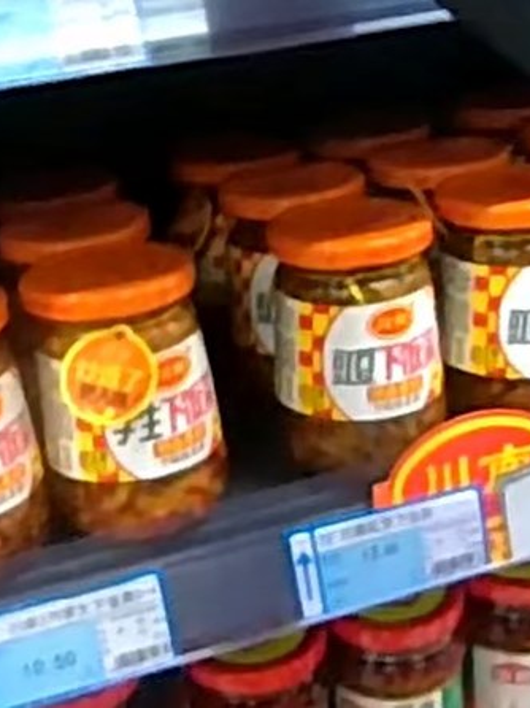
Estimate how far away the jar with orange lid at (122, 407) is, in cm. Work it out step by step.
Edge pixels: (95, 248), (146, 537)
True size ≈ 11.4 cm
Size in the image = √((146 − 95)² + (537 − 248)²) = 293 px
Focal length ≈ 1220 px
Depth = focal length × true size ÷ size in the image = 1220 × 11.4 ÷ 293 = 47.5 cm
